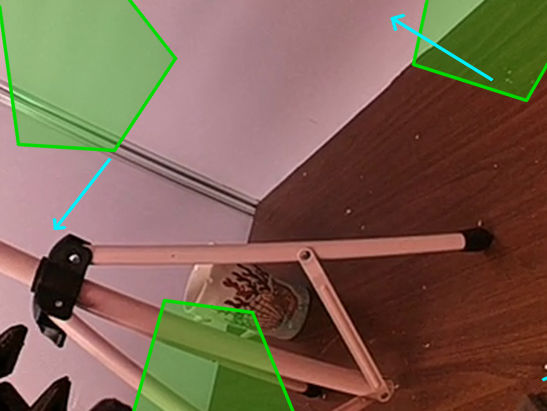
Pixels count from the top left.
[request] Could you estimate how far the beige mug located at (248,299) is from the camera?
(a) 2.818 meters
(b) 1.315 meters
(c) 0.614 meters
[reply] (c) 0.614 meters
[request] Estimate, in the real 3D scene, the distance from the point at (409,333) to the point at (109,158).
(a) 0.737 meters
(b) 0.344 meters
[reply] (a) 0.737 meters
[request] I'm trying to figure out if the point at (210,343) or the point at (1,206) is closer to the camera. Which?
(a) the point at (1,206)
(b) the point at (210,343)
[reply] (b) the point at (210,343)
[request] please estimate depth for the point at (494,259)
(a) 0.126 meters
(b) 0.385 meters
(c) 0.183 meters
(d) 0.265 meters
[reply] (b) 0.385 meters
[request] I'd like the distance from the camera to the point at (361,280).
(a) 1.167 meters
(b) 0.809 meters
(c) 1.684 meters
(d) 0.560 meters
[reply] (d) 0.560 meters
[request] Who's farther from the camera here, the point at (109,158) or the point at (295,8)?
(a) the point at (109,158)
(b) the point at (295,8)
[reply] (a) the point at (109,158)
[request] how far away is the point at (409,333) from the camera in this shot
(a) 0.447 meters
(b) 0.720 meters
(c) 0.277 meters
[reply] (a) 0.447 meters
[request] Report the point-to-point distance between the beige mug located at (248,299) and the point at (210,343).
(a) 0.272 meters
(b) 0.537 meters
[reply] (a) 0.272 meters
